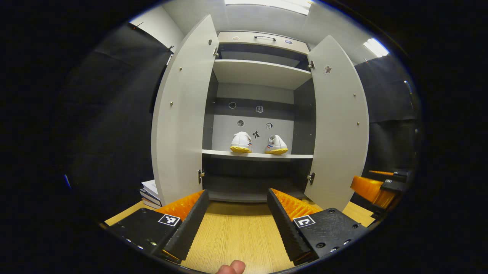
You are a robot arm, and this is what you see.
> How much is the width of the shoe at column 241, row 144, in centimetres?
6.7 cm.
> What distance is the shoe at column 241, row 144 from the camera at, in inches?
15.4 in.
